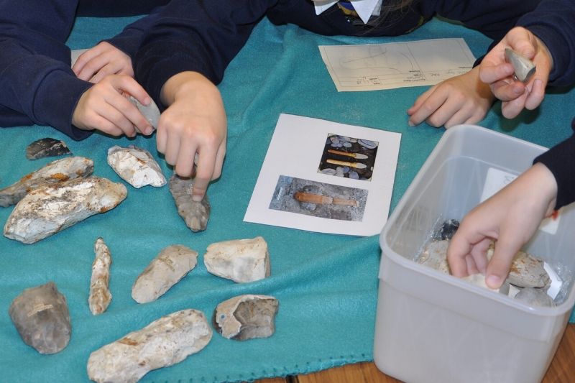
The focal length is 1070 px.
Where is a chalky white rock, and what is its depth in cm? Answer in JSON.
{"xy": [150, 348], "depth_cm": 103.2}
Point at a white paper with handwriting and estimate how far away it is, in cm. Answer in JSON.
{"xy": [395, 64], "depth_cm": 141.6}
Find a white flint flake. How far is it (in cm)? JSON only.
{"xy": [61, 207], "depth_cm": 114.8}
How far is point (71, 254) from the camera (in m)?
1.147
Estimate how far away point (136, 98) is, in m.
1.233
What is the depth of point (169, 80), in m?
1.250
